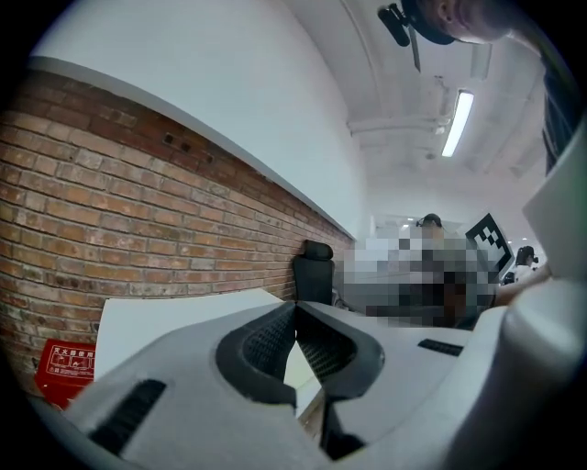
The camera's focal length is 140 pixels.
I need the depth offset of point (407,140) relative to point (379,125), please.
10.0in
How far off is point (273,245) from whoever took this picture?
36.5in
How far does point (171,197) lie from the point of view of this shot?
16.6in
Measure the straight-line distance from point (171,197) to point (181,134).
10.2in
How far is point (273,245) located from point (379,125)?
76.9in
